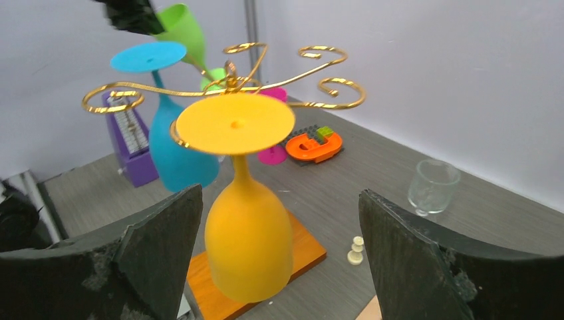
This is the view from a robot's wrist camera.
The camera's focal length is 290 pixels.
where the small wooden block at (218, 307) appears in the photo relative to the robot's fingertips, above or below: below
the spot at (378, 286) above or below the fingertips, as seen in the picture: below
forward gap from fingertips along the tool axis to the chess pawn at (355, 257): 9.9 cm
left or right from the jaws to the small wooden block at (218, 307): left
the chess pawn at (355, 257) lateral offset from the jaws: right 12.3 cm
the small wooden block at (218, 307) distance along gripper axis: 1.9 cm
